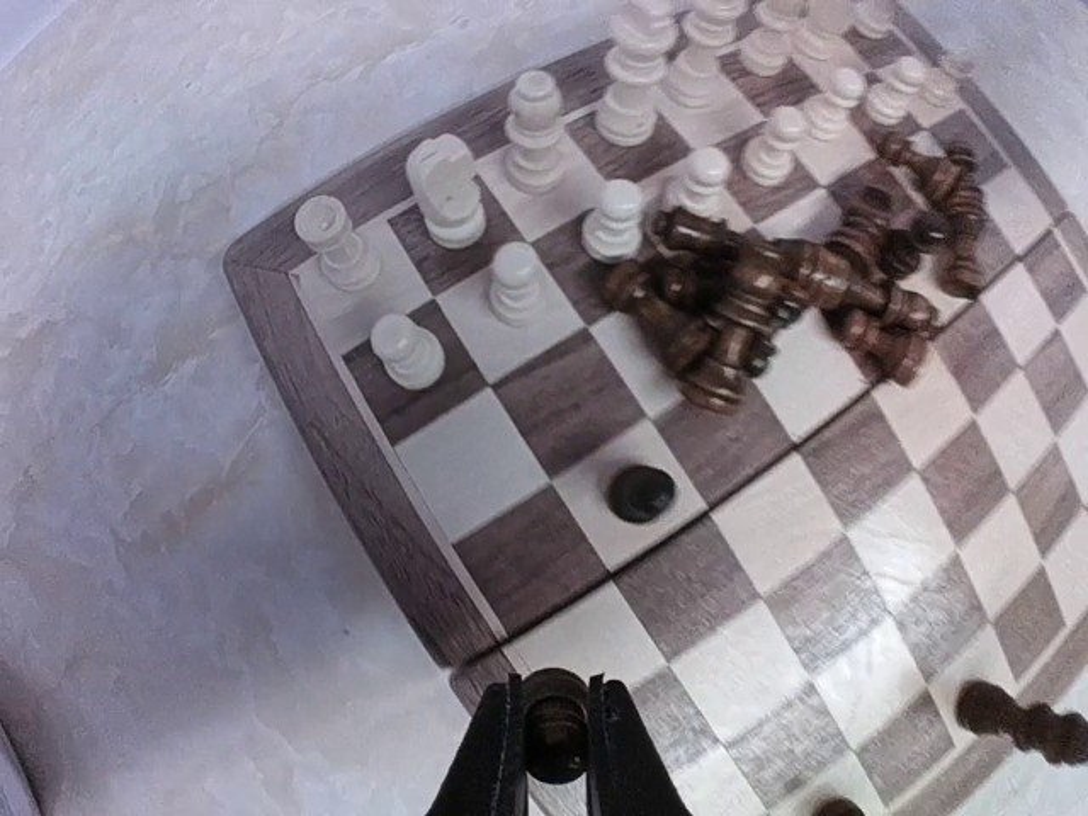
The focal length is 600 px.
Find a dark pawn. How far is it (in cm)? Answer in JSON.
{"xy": [640, 492], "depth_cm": 14.8}
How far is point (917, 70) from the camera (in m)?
0.149
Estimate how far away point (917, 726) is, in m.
0.142
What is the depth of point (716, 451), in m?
0.156
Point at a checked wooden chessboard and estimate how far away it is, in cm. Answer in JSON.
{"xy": [837, 526], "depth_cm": 15.2}
